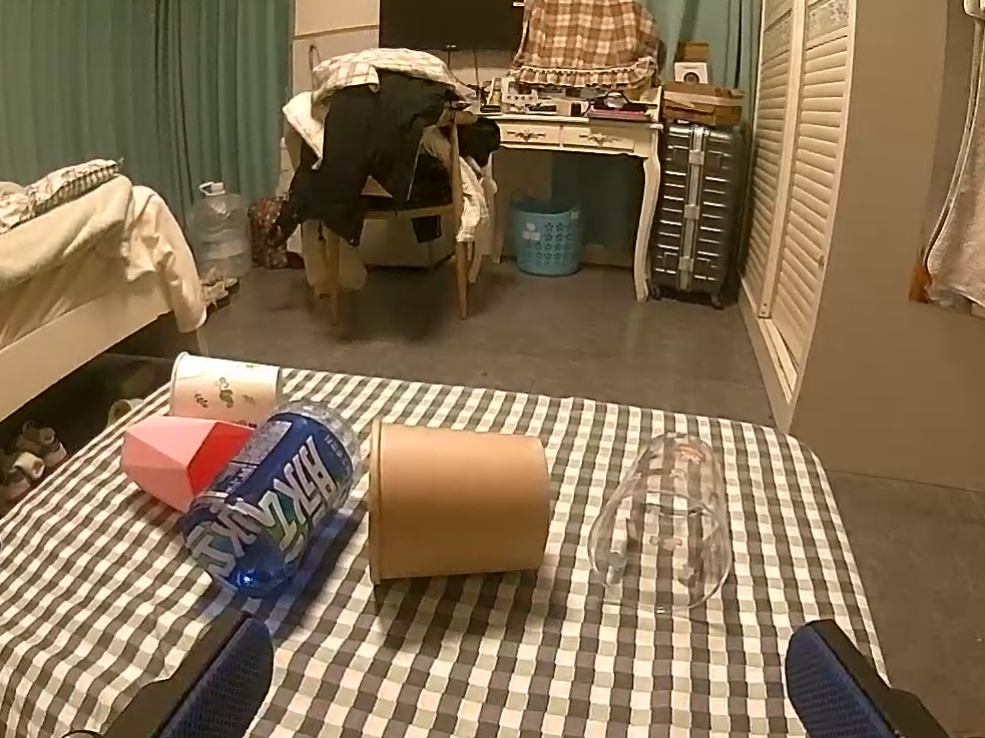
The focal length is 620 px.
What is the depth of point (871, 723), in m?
0.074
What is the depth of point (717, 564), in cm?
34.8
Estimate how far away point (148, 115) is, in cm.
277.4
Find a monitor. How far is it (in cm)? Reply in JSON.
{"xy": [451, 4], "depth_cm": 227.3}
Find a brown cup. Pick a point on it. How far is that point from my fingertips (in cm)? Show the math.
Where the fingertips would meet: at (537, 610), depth ≈ 12.9 cm
Brown cup: at (457, 502), depth ≈ 29.2 cm
Ahead = object depth − fingertip depth = 29.2 − 12.9 = 16.3 cm
Right of the fingertips ≈ -3.7 cm
Down from the fingertips ≈ -0.7 cm
Distance = √(ahead² + right² + down²) = √(16.3² + (-3.7)² + (-0.7)²) = 16.7 cm
